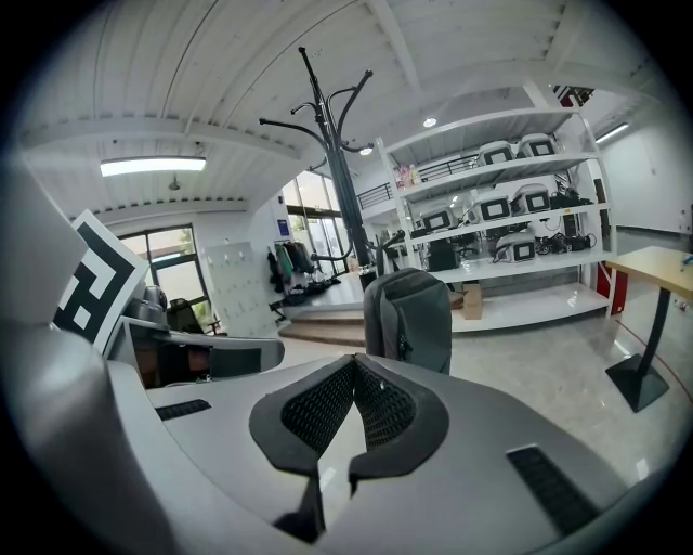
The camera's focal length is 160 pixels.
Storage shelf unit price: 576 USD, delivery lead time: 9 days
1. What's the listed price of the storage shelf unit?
576 USD
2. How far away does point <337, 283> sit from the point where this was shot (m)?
4.82
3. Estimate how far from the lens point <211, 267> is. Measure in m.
2.13
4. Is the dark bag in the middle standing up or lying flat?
The bag is standing upright.
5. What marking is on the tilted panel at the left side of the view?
It has a bold black-and-white blocky pattern, like a fiducial marker.
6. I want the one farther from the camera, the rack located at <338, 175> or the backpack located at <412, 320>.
rack
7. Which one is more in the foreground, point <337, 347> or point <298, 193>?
point <337, 347>
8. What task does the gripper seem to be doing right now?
Nothing clear, possibly approaching a bag
